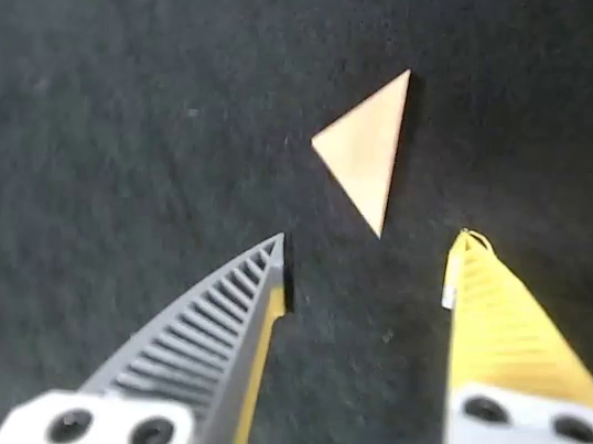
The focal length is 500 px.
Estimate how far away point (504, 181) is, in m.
0.144
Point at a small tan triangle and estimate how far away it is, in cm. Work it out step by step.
Position in the image: (366, 149)
Opposite edges: (312, 138), (395, 153)
Size in the image = sqrt((395 - 312)**2 + (153 - 138)**2) = 84 px
Physical size ~ 2.5 cm
Depth = focal length * physical size / size in the image = 500 * 2.5 / 84 = 14.9 cm
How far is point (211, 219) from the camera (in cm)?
16.0
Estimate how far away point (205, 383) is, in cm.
8.1
